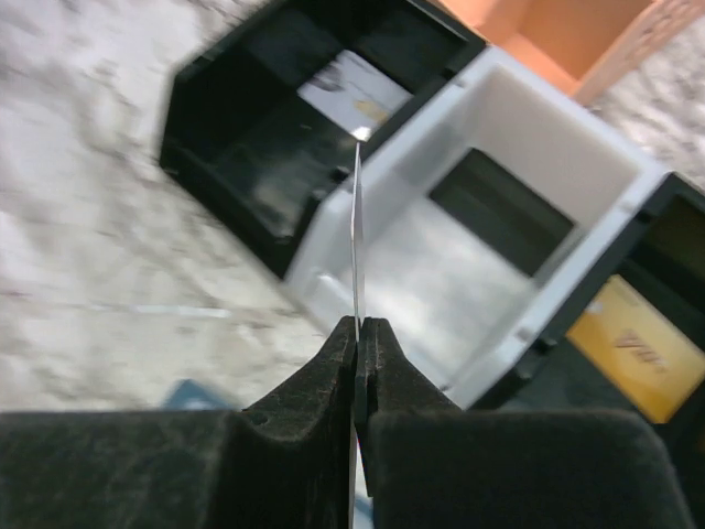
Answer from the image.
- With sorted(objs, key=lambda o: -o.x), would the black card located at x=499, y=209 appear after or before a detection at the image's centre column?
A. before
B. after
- A.
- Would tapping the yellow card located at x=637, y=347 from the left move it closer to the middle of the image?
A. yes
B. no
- B.
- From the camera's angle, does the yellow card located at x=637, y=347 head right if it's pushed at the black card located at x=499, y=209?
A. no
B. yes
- A.
